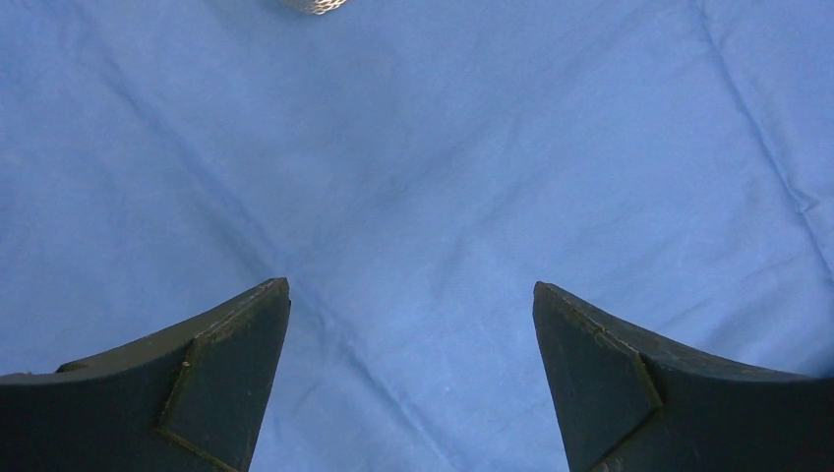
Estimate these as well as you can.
Operator: how far do the fingers have to go forward to get to the blue cloth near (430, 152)
Answer in cm.
Robot: 13
Operator: Which way to the blue cloth from the tool tip, left or right?
Robot: right
